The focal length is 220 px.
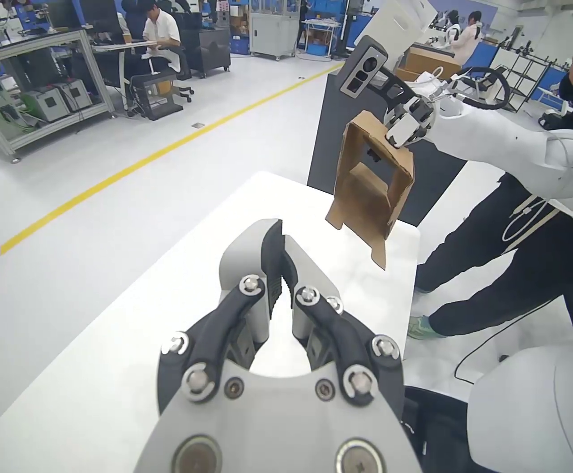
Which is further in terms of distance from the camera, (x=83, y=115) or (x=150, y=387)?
(x=83, y=115)

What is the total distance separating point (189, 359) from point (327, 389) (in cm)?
4.6

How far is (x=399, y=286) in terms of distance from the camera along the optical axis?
0.53 meters

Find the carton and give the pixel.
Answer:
(371, 196)

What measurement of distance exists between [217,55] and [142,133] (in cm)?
259.2

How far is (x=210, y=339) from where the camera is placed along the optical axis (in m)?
0.07

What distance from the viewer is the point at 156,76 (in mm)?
2341

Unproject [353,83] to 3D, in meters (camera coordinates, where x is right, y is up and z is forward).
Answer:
(0.103, 0.215, 0.287)

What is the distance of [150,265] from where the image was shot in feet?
4.16

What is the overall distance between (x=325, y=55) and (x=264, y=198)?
688.7 centimetres

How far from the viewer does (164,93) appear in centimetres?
253.8

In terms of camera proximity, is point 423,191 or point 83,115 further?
point 83,115

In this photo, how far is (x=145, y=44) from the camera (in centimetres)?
219.2

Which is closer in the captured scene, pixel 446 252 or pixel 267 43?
pixel 446 252

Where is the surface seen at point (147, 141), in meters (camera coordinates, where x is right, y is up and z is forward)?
(-1.389, 1.028, 2.178)

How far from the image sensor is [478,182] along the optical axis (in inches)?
86.27

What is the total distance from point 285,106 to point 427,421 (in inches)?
138.54

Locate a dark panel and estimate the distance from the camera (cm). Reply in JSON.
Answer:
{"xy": [331, 134], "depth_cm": 116.2}

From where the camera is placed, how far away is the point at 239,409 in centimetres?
5.7
